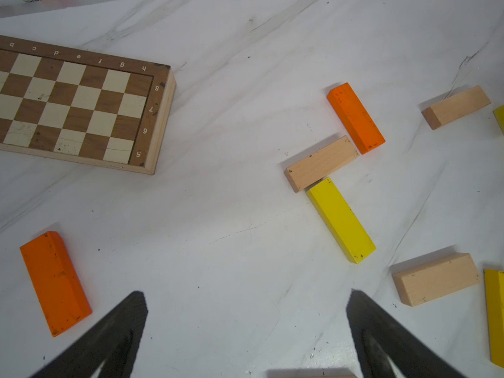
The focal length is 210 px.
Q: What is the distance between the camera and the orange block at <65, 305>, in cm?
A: 19.9 centimeters.
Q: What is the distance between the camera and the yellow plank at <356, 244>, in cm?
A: 23.0 centimeters.
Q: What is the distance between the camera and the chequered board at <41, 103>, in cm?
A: 22.9 centimeters.
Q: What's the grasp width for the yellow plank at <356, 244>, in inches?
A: 1.3 inches.
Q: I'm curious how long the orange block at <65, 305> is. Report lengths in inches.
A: 3.4 inches.
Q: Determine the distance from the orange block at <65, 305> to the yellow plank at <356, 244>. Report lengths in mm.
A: 294 millimeters.
